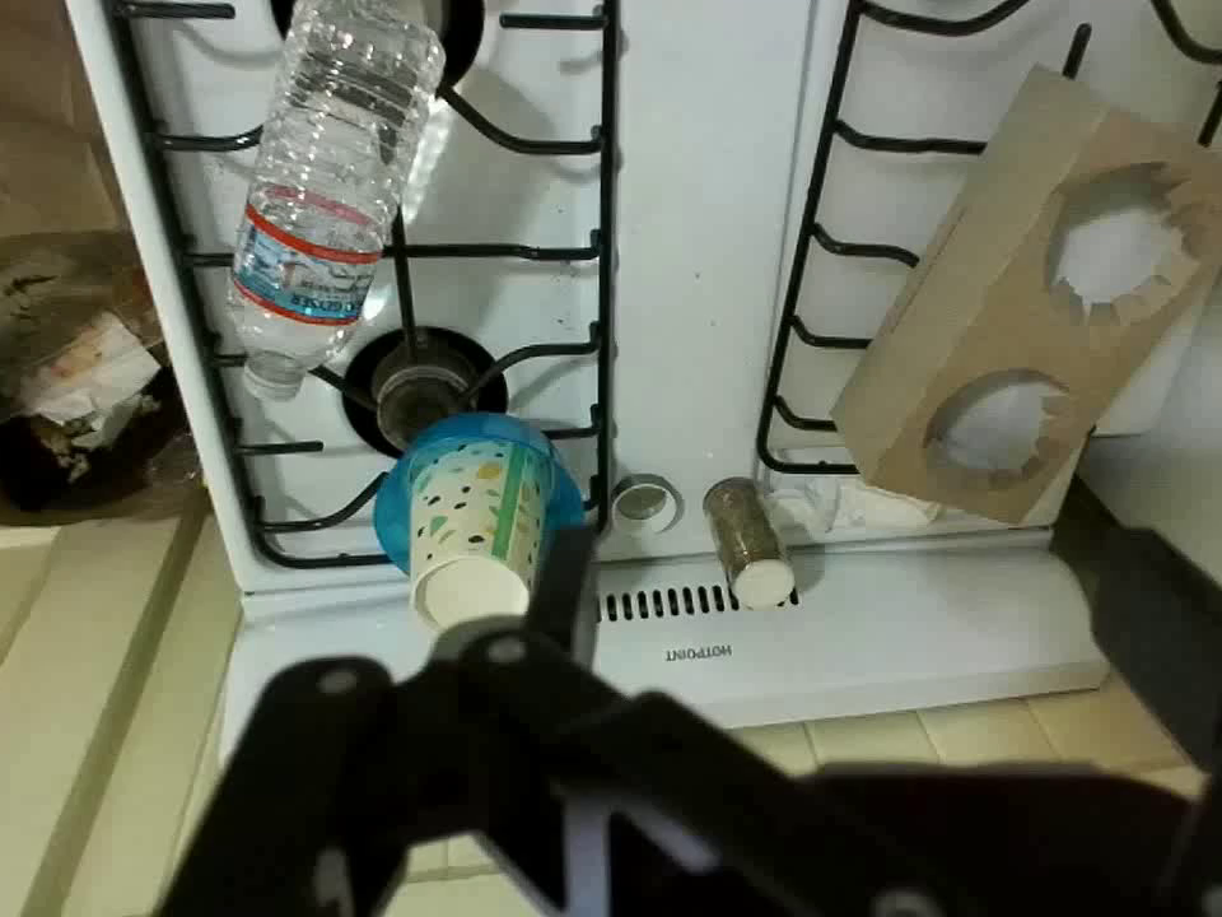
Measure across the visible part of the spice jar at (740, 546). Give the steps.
Actual size ≈ 4.0 cm
Opposite edges: (718, 554), (778, 535)
Size in the image = √((778 - 718)² + (554 - 535)²) = 63 px
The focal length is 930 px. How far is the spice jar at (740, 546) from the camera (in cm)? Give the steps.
Depth = focal length × actual size / size in the image = 930 × 4.0 / 63 = 59.0 cm
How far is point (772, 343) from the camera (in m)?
0.58
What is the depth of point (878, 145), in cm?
50.5
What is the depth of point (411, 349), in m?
0.56
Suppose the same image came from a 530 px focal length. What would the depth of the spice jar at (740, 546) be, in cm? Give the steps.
Depth = focal length × actual size / size in the image = 530 × 4.0 / 63 = 33.7 cm
